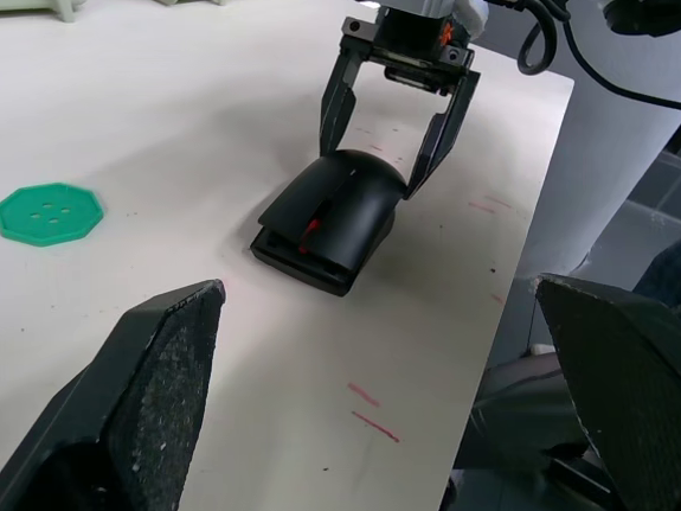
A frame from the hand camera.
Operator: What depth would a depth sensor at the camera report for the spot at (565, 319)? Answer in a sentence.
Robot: The picture puts the spot at (565, 319) at a depth of 93 mm.
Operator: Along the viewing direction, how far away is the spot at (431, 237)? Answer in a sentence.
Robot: From where the picture was taken, the spot at (431, 237) is about 292 mm away.
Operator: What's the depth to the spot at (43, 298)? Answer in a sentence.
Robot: From where the picture was taken, the spot at (43, 298) is about 189 mm away.
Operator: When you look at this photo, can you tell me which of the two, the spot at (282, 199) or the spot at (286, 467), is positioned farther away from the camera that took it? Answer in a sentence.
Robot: Between the spot at (282, 199) and the spot at (286, 467), the one lying at greater depth is the spot at (282, 199).
